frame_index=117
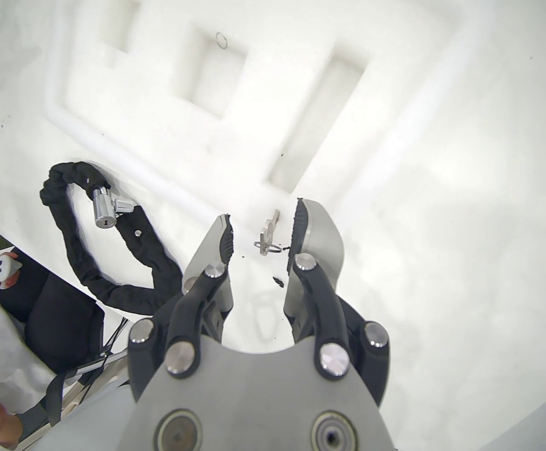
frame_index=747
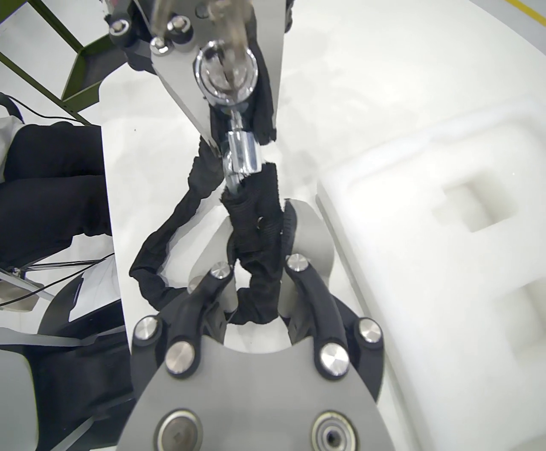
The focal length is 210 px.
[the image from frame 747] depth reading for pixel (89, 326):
54.6 cm
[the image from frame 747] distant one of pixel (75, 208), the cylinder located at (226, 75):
pixel (75, 208)
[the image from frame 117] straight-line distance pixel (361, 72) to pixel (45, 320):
85.8 cm
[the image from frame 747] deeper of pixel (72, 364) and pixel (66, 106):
pixel (66, 106)
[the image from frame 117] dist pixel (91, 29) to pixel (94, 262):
29.0 cm
